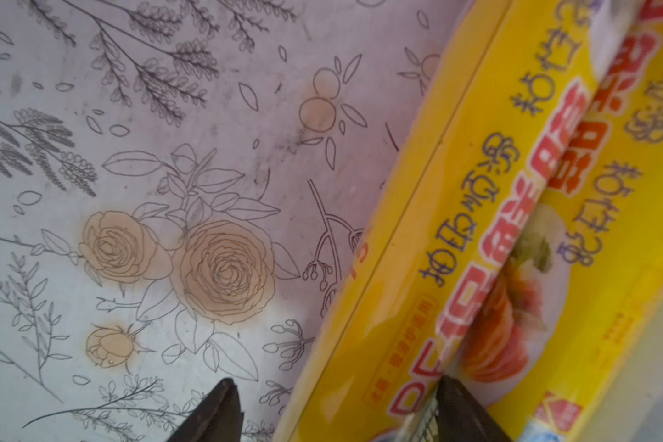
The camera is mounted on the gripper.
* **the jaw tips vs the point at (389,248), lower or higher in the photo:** lower
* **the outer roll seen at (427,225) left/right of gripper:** right
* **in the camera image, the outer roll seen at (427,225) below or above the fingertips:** above
